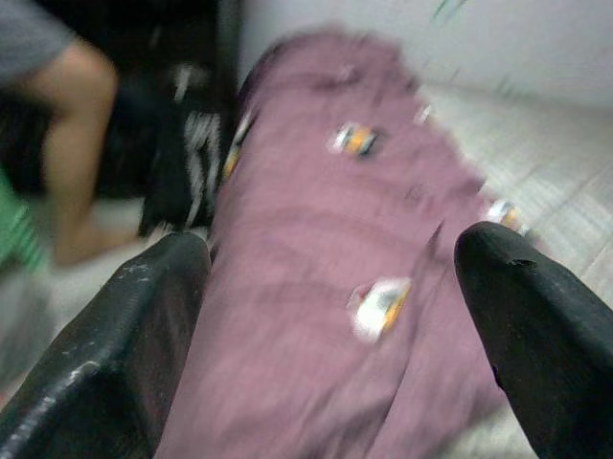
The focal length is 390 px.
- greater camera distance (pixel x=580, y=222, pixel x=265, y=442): pixel x=580, y=222
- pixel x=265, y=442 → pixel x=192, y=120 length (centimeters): 98
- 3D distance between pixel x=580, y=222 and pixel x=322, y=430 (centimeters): 66
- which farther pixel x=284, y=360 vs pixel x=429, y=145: pixel x=429, y=145
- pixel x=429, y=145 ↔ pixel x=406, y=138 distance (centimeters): 5
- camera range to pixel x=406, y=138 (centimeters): 86
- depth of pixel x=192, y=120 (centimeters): 109
